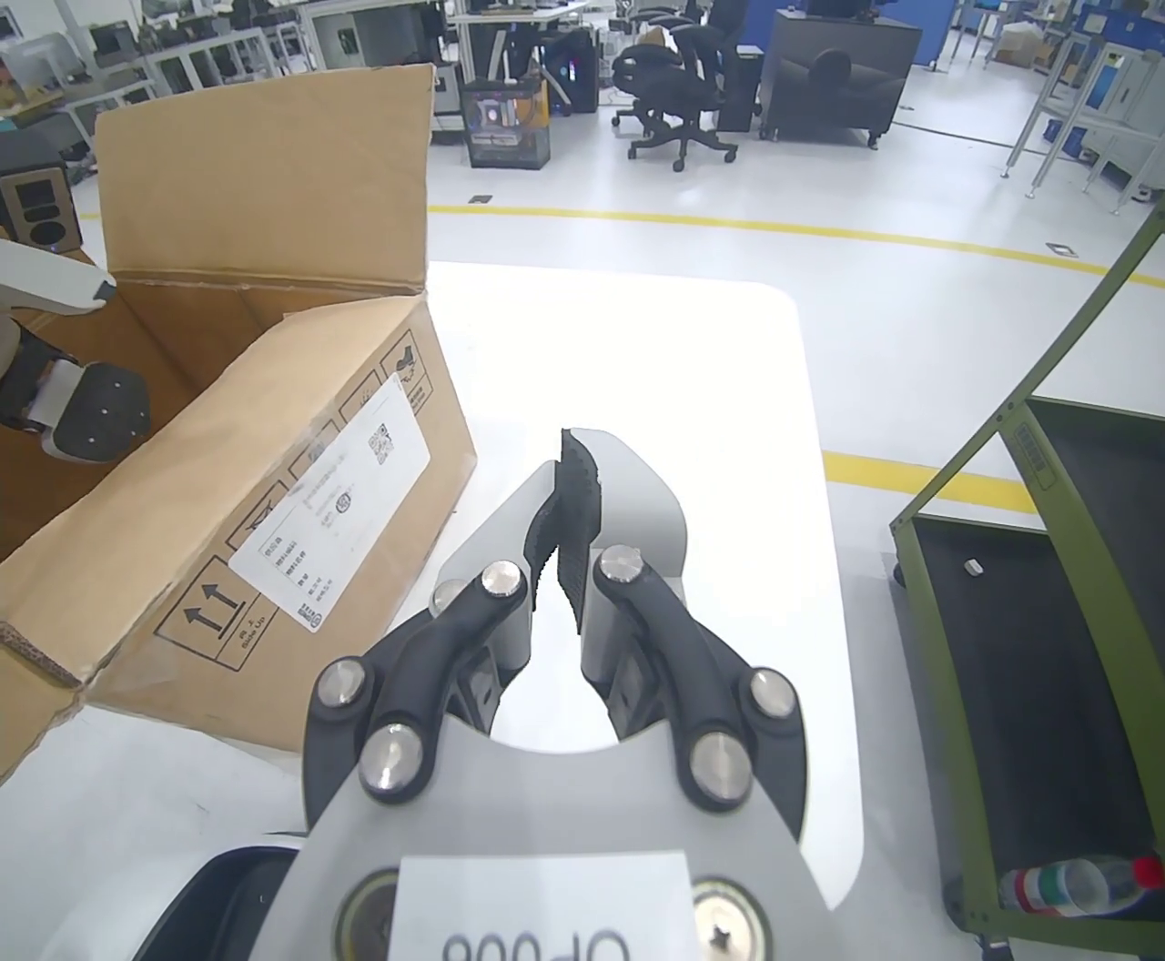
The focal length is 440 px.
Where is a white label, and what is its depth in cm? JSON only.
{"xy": [313, 541], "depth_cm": 22.0}
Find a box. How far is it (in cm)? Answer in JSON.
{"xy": [192, 591], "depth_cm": 16.5}
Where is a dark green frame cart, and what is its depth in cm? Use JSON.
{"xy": [1021, 635], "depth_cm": 69.5}
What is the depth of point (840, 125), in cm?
252.6
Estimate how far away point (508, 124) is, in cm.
239.1
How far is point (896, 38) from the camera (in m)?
2.145
